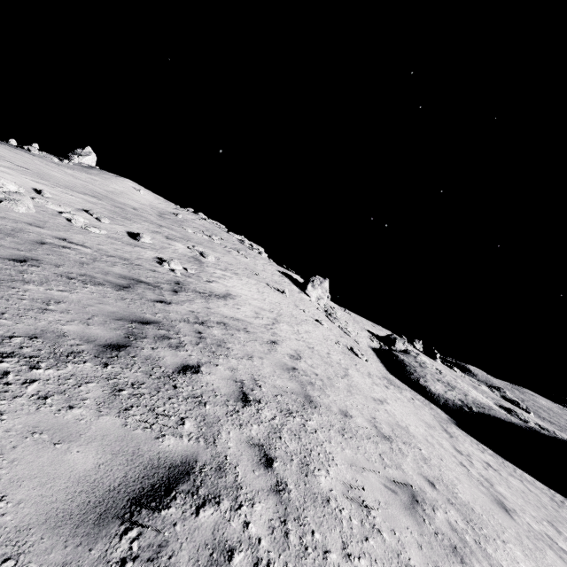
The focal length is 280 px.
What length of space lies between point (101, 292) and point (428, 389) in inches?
958

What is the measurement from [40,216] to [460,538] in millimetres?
15226

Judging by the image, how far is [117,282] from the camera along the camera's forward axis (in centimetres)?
818

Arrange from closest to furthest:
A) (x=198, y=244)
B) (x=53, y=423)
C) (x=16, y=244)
(x=53, y=423) < (x=16, y=244) < (x=198, y=244)

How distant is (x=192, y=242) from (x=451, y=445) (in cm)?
2176

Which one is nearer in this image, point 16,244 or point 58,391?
point 58,391

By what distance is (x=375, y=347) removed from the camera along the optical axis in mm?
32656

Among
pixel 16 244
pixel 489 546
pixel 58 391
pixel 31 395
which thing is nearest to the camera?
pixel 31 395

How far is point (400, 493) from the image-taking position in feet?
14.8

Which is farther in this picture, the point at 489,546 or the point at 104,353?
the point at 489,546

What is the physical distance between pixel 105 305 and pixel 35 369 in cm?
307

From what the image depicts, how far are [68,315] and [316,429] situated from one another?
468 centimetres

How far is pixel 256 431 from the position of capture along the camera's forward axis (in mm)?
3967

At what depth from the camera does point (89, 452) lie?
2.46m

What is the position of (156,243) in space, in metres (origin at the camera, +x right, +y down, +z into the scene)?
(-7.62, -2.42, 17.00)

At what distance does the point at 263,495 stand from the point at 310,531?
54cm

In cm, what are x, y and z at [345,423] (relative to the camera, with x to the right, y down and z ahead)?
(134, 306, 618)

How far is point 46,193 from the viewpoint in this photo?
13.4 meters

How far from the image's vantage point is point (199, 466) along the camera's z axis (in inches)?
113

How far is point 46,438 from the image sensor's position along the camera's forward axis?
2.40 meters

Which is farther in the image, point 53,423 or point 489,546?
point 489,546

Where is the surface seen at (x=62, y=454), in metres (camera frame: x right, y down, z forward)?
(-1.81, 1.40, 2.32)

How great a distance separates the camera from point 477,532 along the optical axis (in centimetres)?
465
